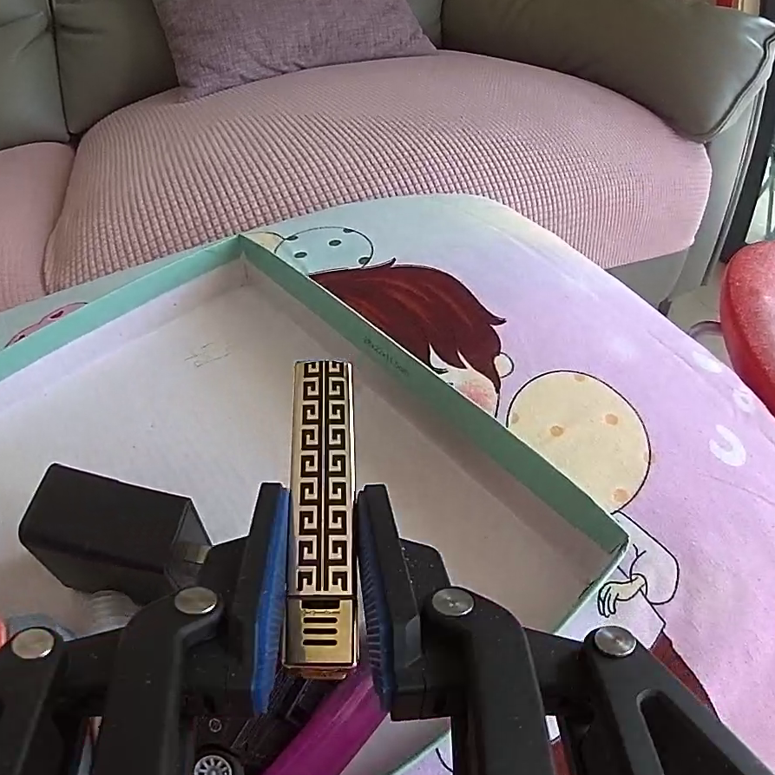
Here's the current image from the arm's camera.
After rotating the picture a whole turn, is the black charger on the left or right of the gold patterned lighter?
left
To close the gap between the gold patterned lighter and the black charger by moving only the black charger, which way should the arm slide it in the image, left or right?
right
